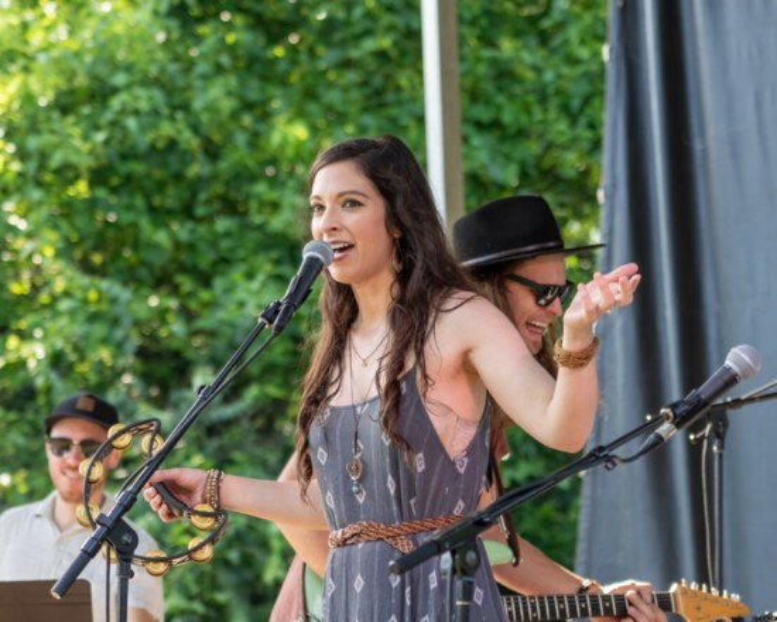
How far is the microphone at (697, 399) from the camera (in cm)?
553.5
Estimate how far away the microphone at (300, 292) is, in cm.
611.3
